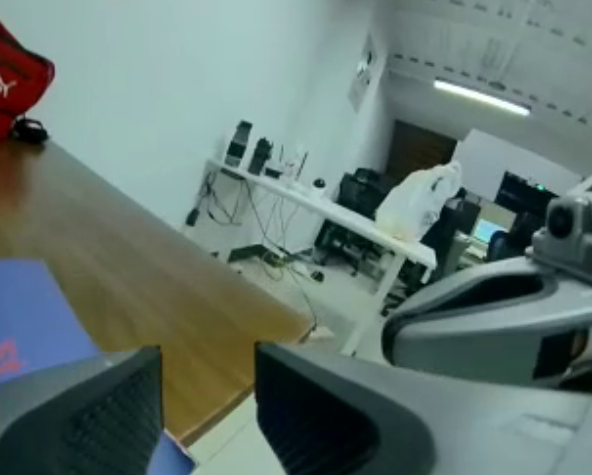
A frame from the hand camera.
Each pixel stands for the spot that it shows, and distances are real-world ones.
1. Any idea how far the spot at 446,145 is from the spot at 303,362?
That's roughly 6045 mm.
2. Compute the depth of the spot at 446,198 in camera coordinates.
Its depth is about 1410 mm.
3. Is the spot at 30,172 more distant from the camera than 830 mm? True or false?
False
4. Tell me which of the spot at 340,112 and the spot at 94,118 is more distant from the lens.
The spot at 340,112 is the farther one.
